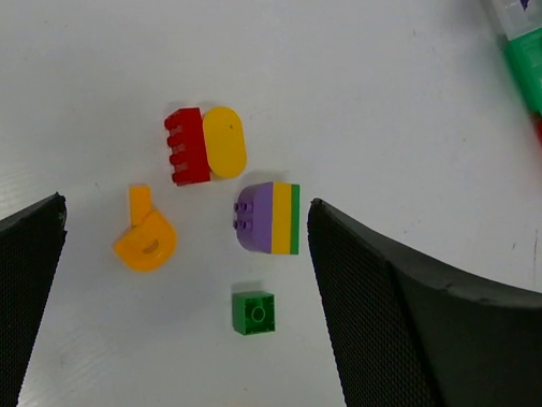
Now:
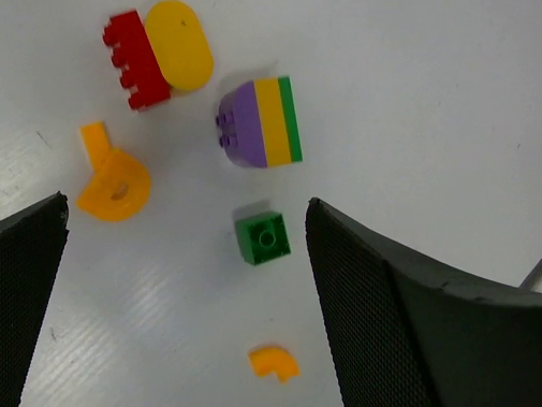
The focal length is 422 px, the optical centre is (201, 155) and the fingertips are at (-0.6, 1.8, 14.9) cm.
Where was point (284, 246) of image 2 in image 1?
[271, 324]
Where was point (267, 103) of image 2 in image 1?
[280, 202]
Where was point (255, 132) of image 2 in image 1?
[267, 223]
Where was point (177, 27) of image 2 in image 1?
[226, 128]
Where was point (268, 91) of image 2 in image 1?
[282, 193]
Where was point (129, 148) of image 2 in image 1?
[164, 213]
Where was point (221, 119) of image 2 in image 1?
[241, 206]
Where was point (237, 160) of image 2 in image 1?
[245, 242]
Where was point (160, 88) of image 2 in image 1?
[204, 171]
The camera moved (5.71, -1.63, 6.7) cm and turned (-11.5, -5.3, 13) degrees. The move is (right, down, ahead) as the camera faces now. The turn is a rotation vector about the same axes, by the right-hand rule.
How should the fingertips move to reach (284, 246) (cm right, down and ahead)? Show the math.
Same point in image 1: (271, 324)
Lens distortion: small
Corrected for the turn = (271, 324) rotated by (11.5, 5.3, -13) degrees = (333, 212)
Shift in x = 333 - 284 = 49 px
Pixels from centre = 333 - 201 = 132 px
Depth = (focal length · move right - pixels from centre · move ahead) / shift = (422 · 5.71 - 132 · 6.7) / 49 = (2409.62 - 884.4) / 49 = 1525.22 / 49 = 31.1 cm
Right of the camera = (x - centre x) · depth / focal length = (284 - 201) · 31.1 / 422 = 6.1 cm
Down from the camera = (y - centre y) · depth / focal length = (246 - 155) · 31.1 / 422 = 6.7 cm
Offset = (right, down, depth) - fingertips = (6.1, 6.7, 31.1) - (-0.6, 1.8, 14.9) = (6.7, 4.9, 16.2) cm
Would the fingertips close on that exact spot? no
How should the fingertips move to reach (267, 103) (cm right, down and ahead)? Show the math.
Same point in image 1: (280, 202)
Lens distortion: small
Corrected for the turn = (280, 202) rotated by (11.5, 5.3, -13) degrees = (320, 94)
Shift in x = 320 - 267 = 53 px
Pixels from centre = 320 - 201 = 119 px
Depth = (focal length · move right - pixels from centre · move ahead) / shift = (422 · 5.71 - 119 · 6.7) / 53 = (2409.62 - 797.3) / 53 = 1612.32 / 53 = 30.4 cm
Right of the camera = (x - centre x) · depth / focal length = (267 - 201) · 30.4 / 422 = 4.8 cm
Down from the camera = (y - centre y) · depth / focal length = (103 - 155) · 30.4 / 422 = -3.7 cm
Offset = (right, down, depth) - fingertips = (4.8, -3.7, 30.4) - (-0.6, 1.8, 14.9) = (5.4, -5.5, 15.5) cm
Would the fingertips close on that exact spot? no
